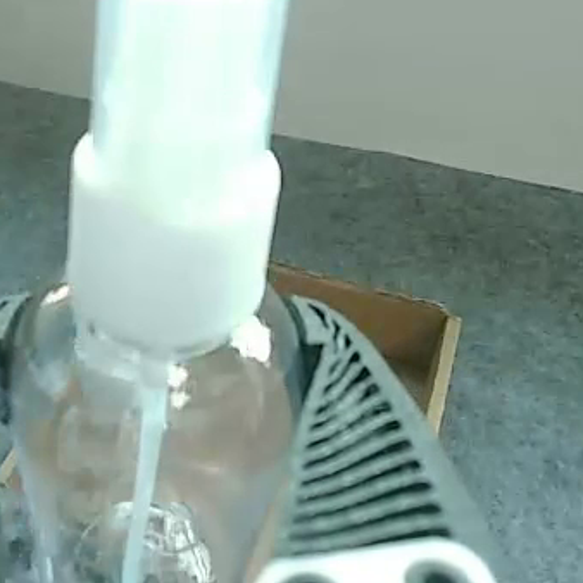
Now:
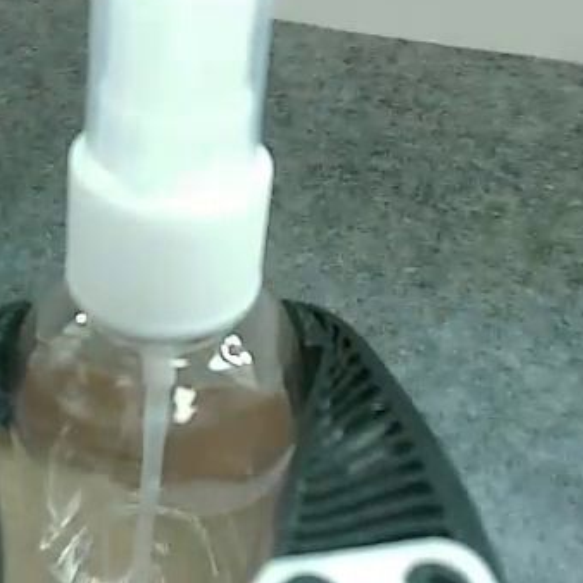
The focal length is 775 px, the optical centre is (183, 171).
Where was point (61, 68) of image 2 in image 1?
[293, 175]
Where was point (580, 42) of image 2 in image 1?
out of view
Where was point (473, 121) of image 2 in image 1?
[528, 220]
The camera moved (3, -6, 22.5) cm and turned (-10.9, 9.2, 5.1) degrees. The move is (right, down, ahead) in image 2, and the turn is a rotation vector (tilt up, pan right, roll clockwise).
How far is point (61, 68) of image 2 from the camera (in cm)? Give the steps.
In image 1: (293, 175)
Lens distortion: small
Corrected for the turn = (293, 175) rotated by (10.9, -9.2, -5.1) degrees = (162, 22)
Disparity in x = 162 - 61 = 101 px
Pixels from centre = 162 - 183 = -21 px
Depth = (focal length × move right - pixels from centre × move ahead) / disparity = (775 × 3 - (-21) × 22.5) / 101 = (2325 - (-472.5)) / 101 = 2797.5 / 101 = 27.7 cm
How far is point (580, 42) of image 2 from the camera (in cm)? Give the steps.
In image 1: out of view, so can't triangulate
Depth by eye ≈ 27.0 cm
